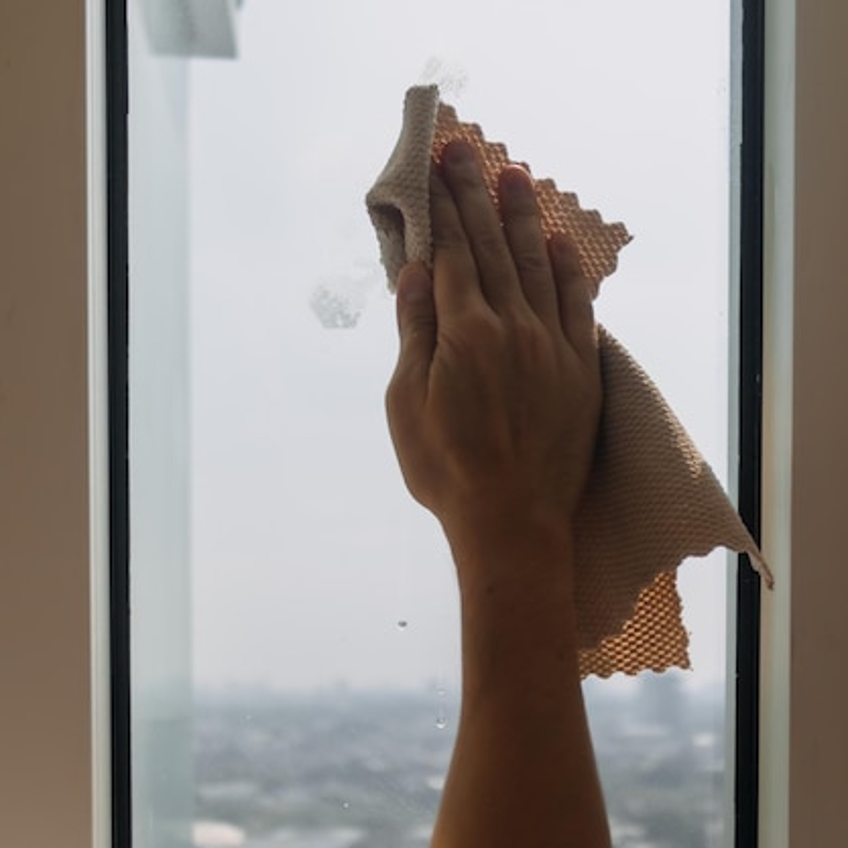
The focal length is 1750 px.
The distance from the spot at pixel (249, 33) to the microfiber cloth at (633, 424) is 37.3 cm.
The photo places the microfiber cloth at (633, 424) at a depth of 76.7 cm.
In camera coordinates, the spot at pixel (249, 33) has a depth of 99.6 cm.
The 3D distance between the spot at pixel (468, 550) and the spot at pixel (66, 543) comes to 27.0 cm.
